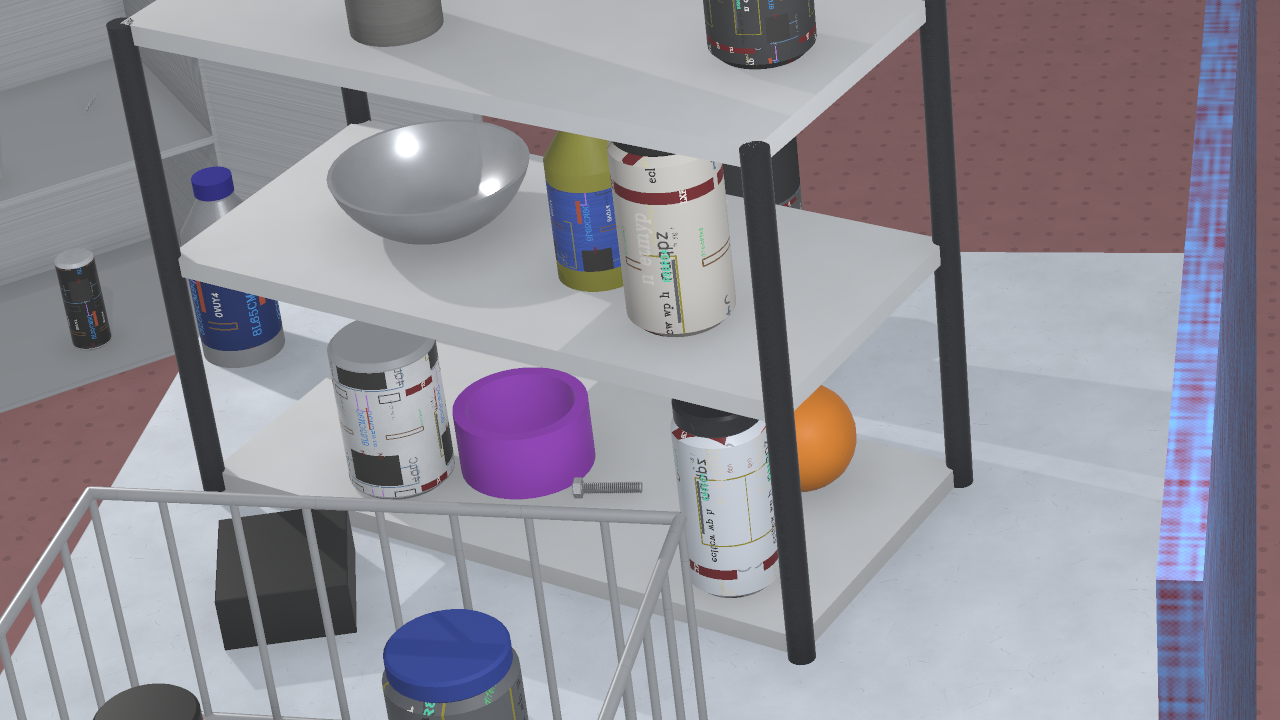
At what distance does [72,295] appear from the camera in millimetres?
4164

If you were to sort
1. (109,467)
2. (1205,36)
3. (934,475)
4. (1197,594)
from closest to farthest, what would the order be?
(1197,594)
(1205,36)
(934,475)
(109,467)

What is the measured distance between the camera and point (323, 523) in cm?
207.7

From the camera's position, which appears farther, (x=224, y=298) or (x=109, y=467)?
(x=109, y=467)

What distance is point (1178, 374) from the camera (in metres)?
1.478

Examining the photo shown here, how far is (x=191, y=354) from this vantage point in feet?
7.014

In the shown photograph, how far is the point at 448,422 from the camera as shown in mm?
2146

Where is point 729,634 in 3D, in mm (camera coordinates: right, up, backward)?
(57, -175, -1990)

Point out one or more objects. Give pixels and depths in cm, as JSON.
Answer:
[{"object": "jar", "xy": [453, 669], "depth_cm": 177.9}, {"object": "bolt", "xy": [603, 487], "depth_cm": 211.2}]

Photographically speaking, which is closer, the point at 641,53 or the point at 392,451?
the point at 641,53

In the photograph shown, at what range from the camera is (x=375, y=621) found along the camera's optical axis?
2044 mm

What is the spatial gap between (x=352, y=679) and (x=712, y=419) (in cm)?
29.1

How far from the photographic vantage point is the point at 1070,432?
2.152m

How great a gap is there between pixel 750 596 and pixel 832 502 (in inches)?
4.54

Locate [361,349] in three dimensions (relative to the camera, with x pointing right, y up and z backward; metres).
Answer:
(-0.188, 0.007, -2.101)

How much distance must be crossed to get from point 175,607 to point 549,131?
2.629m

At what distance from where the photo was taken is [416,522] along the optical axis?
6.933 feet

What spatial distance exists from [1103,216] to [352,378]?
2335 mm
